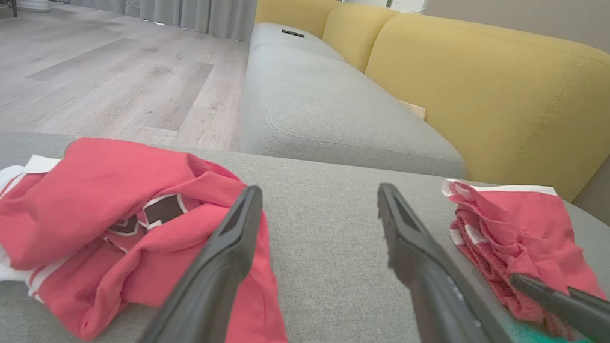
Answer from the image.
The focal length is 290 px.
Input: More than 300 centimeters between the camera and the surface at column 61, row 104?
1: No
2: Yes
Output: 1
Input: Estimate how far from the lens the surface at column 304, row 230 is.
1: 29.6 centimeters
2: 15.8 centimeters
Output: 1
Input: Please compute the straight-line distance between the surface at column 61, row 104 and the surface at column 480, row 70.
1: 151.6 centimeters
2: 251.6 centimeters
3: 417.6 centimeters
4: 693.1 centimeters
Output: 1
